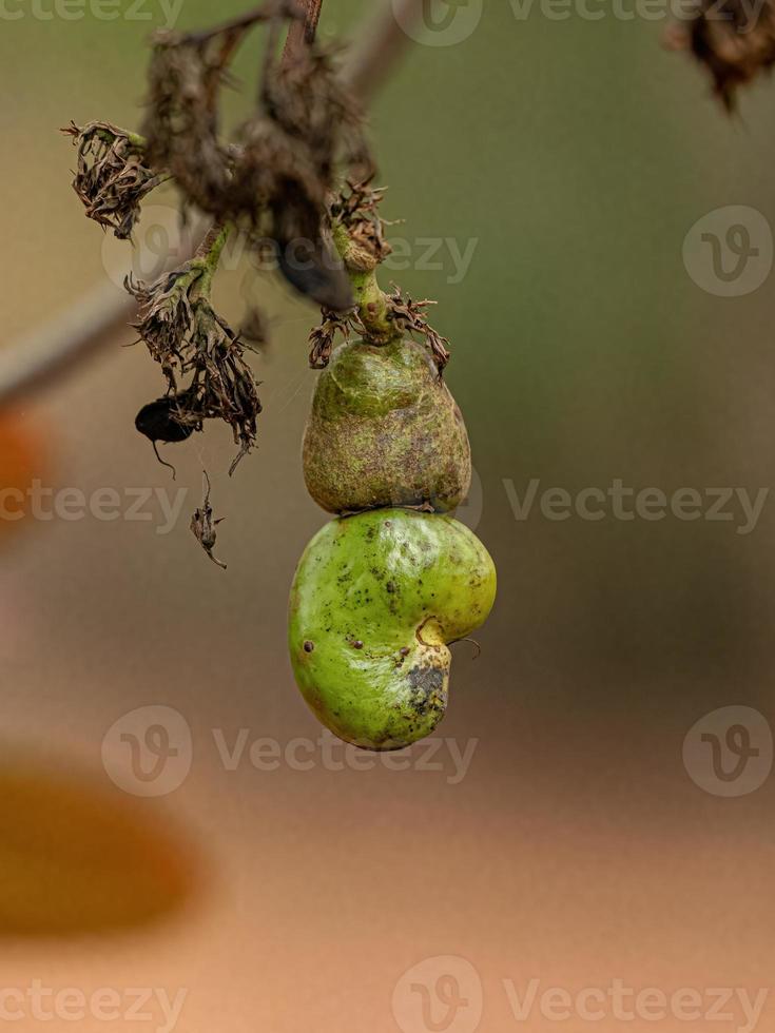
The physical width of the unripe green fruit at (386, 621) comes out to 2.6 cm.
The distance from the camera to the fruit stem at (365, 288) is 28.1 cm.
